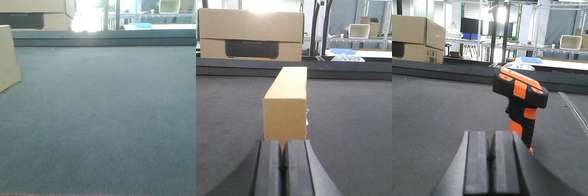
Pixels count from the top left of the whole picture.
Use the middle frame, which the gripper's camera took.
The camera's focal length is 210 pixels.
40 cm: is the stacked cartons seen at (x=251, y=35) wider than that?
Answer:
No.
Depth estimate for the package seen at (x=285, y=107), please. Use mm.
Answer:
261 mm, roughly.
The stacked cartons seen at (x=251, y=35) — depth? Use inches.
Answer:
The camera is 37.9 in from the stacked cartons seen at (x=251, y=35).
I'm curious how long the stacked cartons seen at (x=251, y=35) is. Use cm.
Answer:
Around 49.0 cm long.
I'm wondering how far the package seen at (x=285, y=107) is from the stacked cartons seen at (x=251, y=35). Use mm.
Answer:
771 mm
